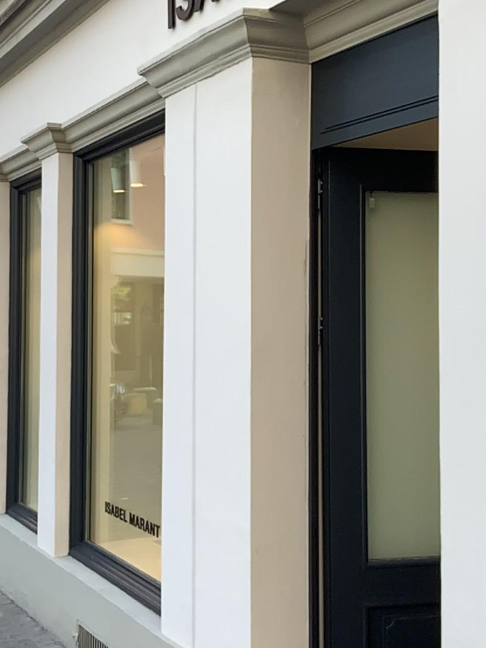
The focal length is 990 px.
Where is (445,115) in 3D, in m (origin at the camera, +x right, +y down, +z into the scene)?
(0.52, -0.54, 2.58)

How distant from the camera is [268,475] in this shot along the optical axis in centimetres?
351

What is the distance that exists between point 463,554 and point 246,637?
4.08 ft

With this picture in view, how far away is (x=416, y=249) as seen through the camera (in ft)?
12.7

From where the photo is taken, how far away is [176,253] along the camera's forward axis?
147 inches

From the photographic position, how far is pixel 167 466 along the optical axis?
12.4ft

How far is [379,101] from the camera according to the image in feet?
11.6

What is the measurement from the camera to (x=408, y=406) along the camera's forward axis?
3.86 meters

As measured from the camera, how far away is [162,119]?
4109mm

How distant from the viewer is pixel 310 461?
143 inches

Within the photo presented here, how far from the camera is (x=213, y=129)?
364 cm

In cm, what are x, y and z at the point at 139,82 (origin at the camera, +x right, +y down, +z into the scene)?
(-44, -102, 415)

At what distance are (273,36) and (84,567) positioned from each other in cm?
277

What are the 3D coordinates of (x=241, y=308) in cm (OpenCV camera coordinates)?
(-1, -5, 354)
